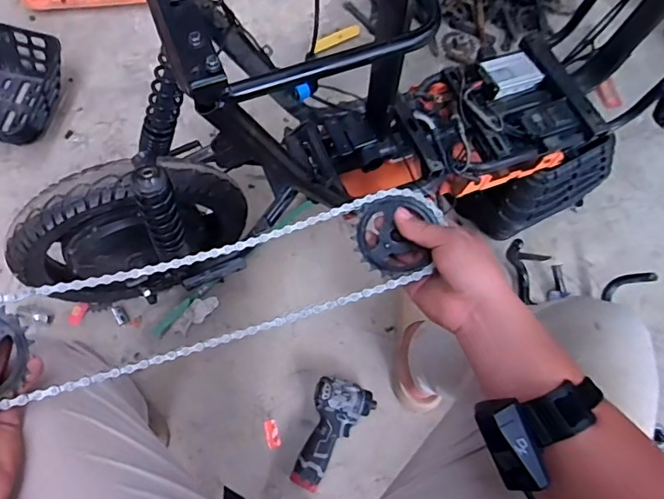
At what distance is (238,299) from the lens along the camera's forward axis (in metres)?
0.992

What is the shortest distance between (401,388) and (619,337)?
50.6 centimetres

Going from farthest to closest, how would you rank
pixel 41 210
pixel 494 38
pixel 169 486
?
pixel 494 38, pixel 41 210, pixel 169 486

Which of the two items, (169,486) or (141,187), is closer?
(169,486)

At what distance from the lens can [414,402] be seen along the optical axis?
3.120 feet

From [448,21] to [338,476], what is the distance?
1040 mm

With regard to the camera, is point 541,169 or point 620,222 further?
point 620,222

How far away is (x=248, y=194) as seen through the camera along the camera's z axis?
1.081 m

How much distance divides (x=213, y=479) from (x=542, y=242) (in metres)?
0.808

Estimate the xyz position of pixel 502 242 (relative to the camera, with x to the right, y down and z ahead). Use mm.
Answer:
(343, -14, 1072)

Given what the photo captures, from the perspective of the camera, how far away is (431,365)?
81.8cm

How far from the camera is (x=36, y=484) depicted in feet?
1.226

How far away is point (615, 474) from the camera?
0.404m

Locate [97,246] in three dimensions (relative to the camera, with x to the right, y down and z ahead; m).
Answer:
(-0.358, -0.005, 0.713)

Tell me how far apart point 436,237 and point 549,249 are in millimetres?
716

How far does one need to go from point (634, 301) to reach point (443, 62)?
65.4cm

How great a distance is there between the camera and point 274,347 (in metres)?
0.952

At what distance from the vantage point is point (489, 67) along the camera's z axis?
884 millimetres

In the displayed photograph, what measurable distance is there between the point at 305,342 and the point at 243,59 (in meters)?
0.540

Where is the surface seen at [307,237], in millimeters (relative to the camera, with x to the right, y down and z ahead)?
(-54, -24, 1022)

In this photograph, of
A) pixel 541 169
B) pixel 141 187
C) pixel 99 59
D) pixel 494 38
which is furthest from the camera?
pixel 494 38

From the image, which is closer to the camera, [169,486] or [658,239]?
[169,486]

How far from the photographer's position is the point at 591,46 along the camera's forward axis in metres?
0.869
